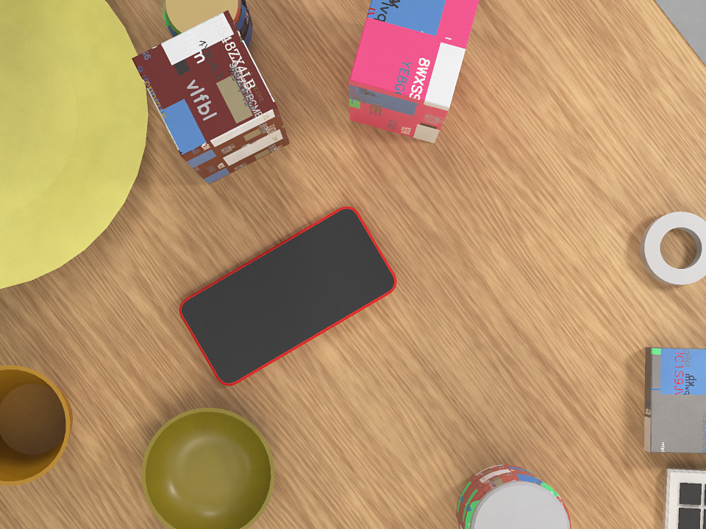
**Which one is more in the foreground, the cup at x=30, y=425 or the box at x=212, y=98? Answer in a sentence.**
Of the cup at x=30, y=425 and the box at x=212, y=98, the shallower in depth is the box.

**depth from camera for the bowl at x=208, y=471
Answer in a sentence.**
The camera sees the bowl at x=208, y=471 at a depth of 1.27 m.

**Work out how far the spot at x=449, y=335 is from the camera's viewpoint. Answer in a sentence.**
The distance from the camera to the spot at x=449, y=335 is 1.28 m.

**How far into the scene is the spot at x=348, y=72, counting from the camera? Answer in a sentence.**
From where the picture was taken, the spot at x=348, y=72 is about 1.28 m away.

